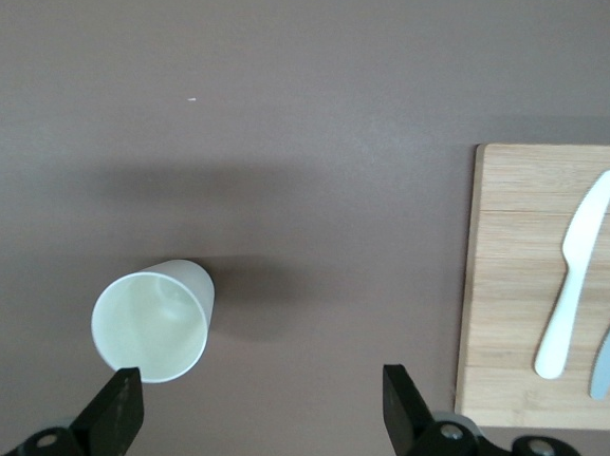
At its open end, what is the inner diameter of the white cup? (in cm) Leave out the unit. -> 7
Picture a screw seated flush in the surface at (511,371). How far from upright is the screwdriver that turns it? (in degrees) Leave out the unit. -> 1
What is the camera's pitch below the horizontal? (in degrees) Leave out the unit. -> 81
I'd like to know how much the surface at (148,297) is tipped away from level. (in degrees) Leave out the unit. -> 81
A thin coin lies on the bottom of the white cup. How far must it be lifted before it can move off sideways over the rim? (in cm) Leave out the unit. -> 8
